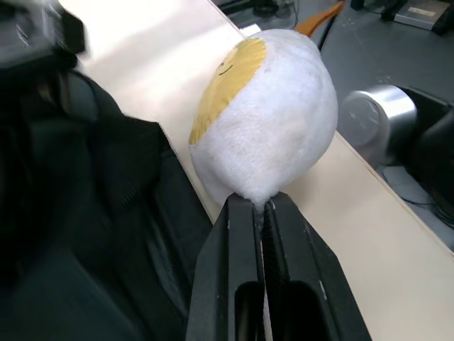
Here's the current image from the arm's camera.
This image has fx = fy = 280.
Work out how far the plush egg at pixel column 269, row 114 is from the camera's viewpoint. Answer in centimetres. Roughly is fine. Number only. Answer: 9
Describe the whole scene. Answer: A black gripper reaches in from the bottom of the photo, with a soft white plush that has a yellow patch and a small smile at its tip. Below it is a pale tabletop, with dark fabric on the left. Beyond the table on the right are a silvery cylindrical object, some cables and a grey floor.
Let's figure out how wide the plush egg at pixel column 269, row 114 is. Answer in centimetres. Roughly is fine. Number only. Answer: 6
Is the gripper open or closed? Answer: Mostly closed, pinching the plush
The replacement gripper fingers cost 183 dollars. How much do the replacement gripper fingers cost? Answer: The replacement gripper fingers cost 183 dollars.
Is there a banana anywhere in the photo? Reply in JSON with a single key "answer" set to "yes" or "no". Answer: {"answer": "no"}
